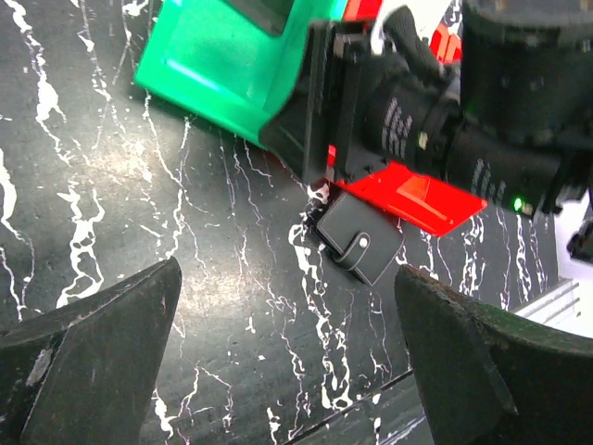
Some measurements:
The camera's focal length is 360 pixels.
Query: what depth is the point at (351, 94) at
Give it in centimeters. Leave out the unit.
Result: 20.5
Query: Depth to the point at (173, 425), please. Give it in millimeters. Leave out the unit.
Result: 307
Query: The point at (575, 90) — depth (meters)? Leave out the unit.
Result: 0.118
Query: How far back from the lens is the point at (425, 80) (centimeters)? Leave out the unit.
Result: 19.9
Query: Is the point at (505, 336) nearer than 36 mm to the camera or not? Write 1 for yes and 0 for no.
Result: 0
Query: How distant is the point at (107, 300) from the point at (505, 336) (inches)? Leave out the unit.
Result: 3.9
